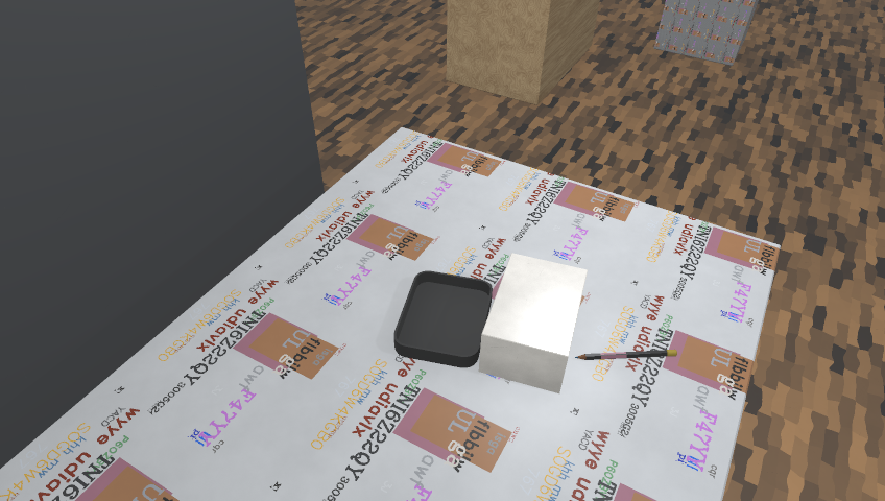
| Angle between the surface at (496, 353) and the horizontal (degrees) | 90 |
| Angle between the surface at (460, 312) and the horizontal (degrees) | 0 |
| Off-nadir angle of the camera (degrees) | 47 |
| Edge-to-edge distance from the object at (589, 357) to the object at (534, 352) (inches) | 0.3 |
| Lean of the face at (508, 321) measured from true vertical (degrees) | 90 |
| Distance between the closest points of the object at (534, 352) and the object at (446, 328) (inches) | 0.2 |
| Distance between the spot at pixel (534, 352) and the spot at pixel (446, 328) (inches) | 5.4 |
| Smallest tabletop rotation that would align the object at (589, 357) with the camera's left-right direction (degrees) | 4 |
